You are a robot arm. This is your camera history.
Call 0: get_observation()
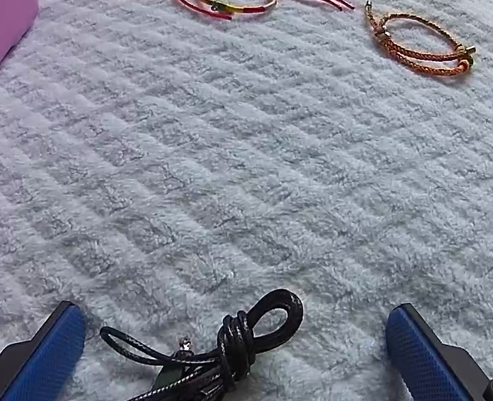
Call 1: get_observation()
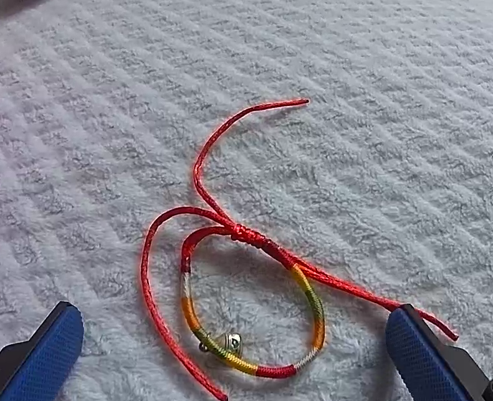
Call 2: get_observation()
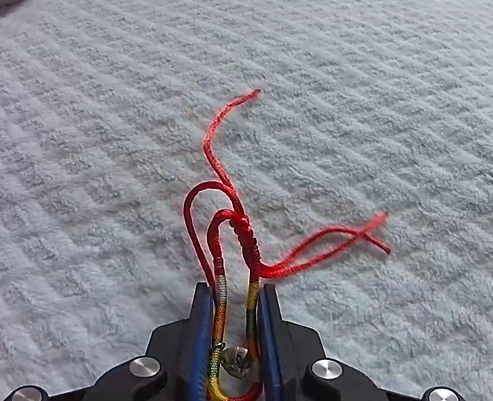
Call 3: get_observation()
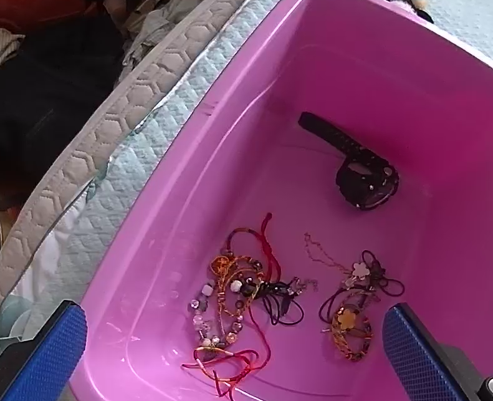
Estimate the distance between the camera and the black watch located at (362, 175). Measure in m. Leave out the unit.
0.379
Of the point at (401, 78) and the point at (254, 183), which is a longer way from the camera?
point at (254, 183)
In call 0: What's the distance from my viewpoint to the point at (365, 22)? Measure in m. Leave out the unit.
0.196
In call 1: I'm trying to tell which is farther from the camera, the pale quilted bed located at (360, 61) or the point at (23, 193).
pale quilted bed located at (360, 61)
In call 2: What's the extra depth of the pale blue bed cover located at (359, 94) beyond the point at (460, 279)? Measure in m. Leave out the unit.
0.059
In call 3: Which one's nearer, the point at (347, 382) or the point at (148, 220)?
point at (148, 220)
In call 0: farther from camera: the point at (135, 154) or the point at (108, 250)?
point at (135, 154)
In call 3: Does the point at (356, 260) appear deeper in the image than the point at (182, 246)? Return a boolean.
true
